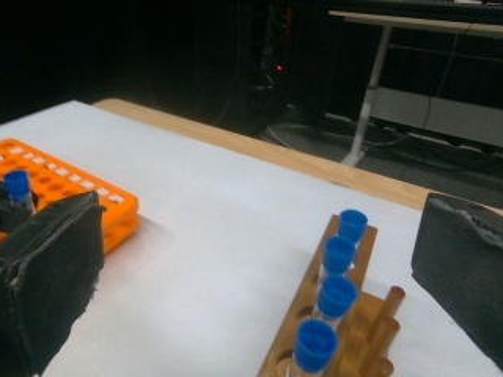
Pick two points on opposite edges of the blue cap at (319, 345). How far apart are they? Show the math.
Real size ~ 1.7 cm
Edges: (296, 345), (337, 345)
Size in pixels = 337 - 296 = 41 px
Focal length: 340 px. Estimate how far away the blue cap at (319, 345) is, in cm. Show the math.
Depth = focal length * real size / size in pixels = 340 * 1.7 / 41 = 14.1 cm
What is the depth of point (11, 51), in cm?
112.7
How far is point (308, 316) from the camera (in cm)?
19.6
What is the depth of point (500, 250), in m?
0.066
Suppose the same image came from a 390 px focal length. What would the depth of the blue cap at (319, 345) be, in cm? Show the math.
Depth = focal length * real size / size in pixels = 390 * 1.7 / 41 = 16.2 cm
